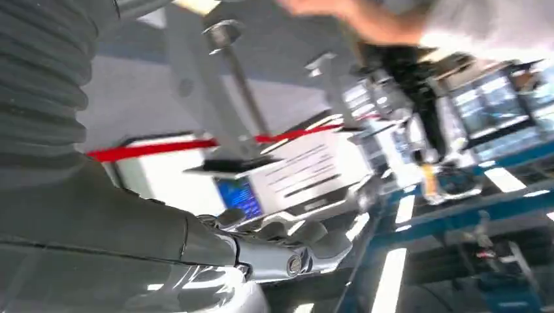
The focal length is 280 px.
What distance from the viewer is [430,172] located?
1.844 metres

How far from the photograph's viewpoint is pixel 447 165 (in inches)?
74.40

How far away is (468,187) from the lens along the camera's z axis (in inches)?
75.32
